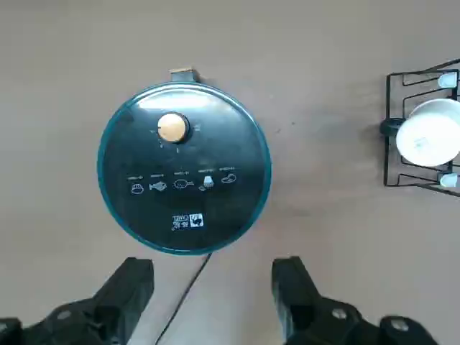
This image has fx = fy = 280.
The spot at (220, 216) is 26 cm above the tabletop.
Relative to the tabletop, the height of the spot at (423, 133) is 14 cm.
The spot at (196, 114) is 26 cm above the tabletop.
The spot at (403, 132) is 13 cm above the tabletop.
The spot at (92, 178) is 0 cm above the tabletop.
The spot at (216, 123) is 26 cm above the tabletop.
